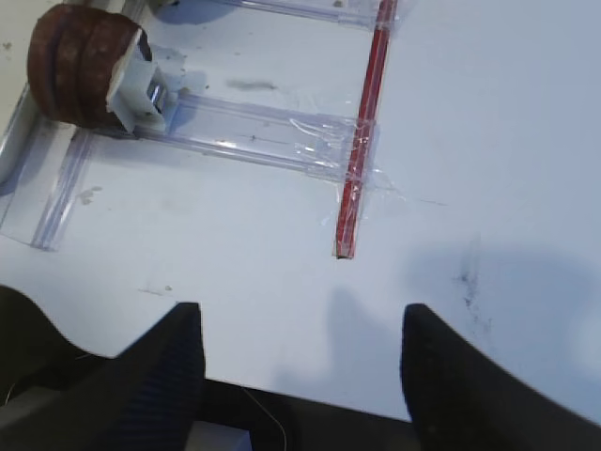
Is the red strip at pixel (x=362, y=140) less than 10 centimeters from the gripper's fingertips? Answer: no
